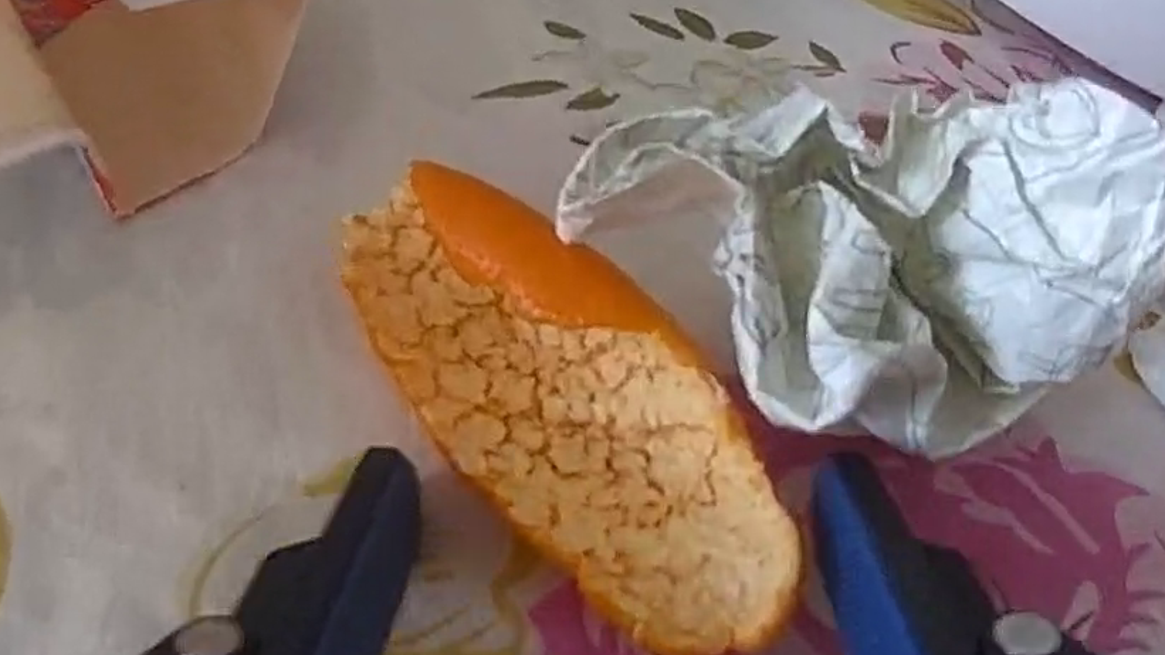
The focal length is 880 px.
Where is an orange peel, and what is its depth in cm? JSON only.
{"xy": [545, 373], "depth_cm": 12.2}
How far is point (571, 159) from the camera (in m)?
0.173
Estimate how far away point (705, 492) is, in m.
0.110
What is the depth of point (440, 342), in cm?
12.8
